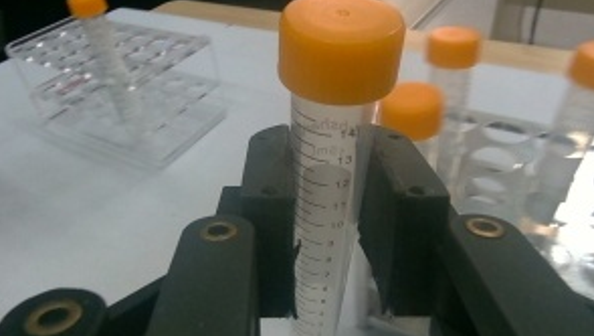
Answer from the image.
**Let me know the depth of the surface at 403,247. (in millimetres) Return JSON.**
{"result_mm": 76}

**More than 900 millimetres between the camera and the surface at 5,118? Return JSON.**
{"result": false}

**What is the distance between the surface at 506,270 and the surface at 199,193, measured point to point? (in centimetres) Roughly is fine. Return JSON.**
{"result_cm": 27}

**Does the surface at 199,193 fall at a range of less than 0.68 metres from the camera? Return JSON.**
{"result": true}

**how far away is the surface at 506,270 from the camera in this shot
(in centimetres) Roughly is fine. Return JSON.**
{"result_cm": 6}

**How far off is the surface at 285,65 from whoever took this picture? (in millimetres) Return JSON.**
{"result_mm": 68}

